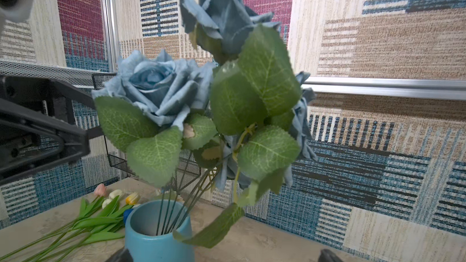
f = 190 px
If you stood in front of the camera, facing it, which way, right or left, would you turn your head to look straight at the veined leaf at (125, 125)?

right

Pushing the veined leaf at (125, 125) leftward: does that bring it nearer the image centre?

no

